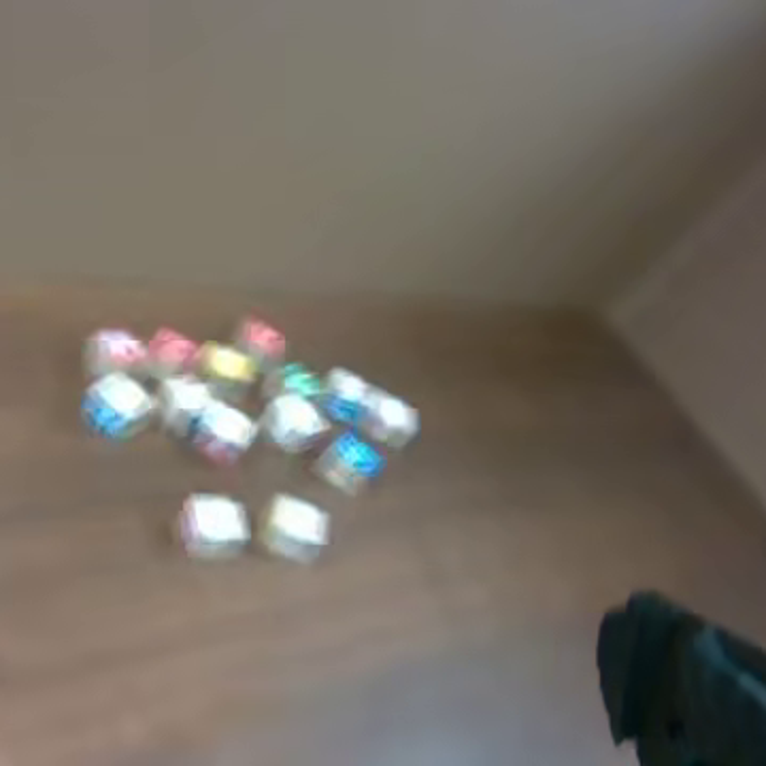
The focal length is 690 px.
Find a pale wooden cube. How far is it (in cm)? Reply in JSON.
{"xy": [215, 530], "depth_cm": 46.8}
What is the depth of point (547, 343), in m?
0.888
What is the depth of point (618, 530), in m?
0.693
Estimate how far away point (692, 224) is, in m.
0.956
